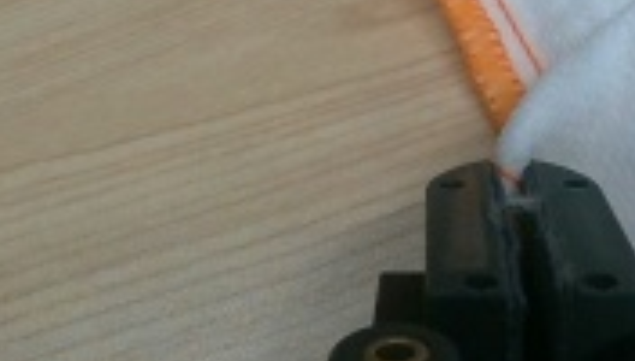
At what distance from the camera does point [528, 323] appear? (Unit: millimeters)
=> 85 mm
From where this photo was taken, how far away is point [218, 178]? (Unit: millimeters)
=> 128 mm
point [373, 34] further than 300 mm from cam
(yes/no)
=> no
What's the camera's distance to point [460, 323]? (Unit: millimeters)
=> 75 mm
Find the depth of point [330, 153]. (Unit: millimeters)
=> 127 mm
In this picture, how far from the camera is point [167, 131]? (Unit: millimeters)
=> 135 mm
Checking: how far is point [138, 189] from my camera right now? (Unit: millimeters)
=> 130 mm
